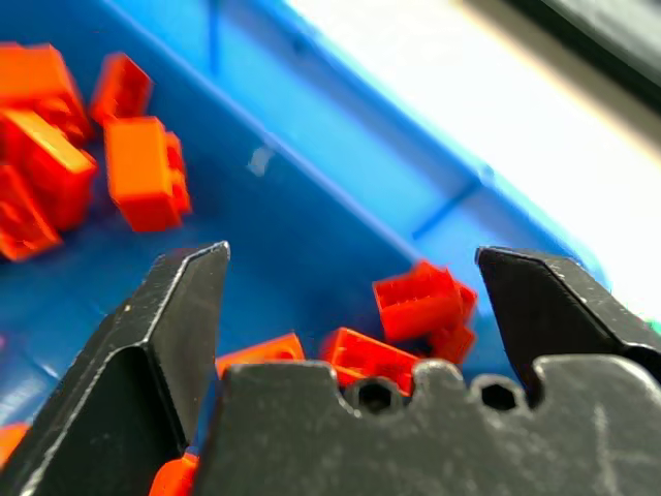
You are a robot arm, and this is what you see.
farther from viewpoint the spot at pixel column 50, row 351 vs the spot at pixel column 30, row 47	spot at pixel column 30, row 47
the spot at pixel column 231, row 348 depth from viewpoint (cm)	16.7
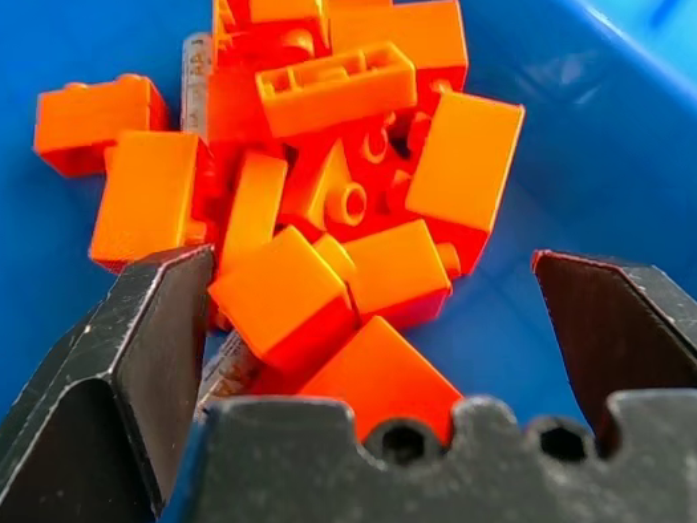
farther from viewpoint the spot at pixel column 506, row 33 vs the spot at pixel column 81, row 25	spot at pixel column 81, row 25
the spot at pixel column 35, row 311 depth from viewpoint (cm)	13.5
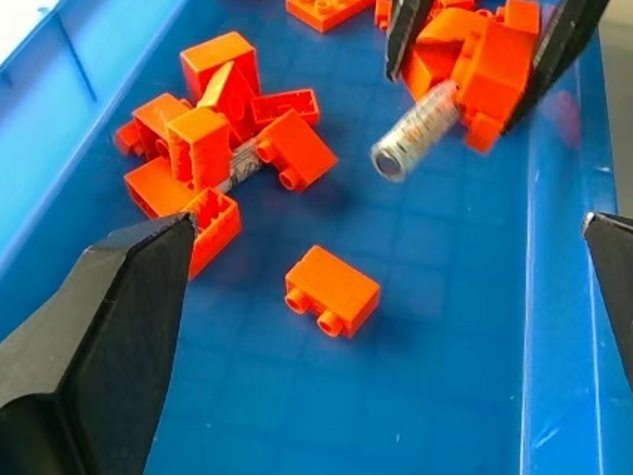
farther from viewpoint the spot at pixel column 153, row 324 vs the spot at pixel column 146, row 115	spot at pixel column 146, row 115
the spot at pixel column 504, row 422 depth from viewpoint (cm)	19.5
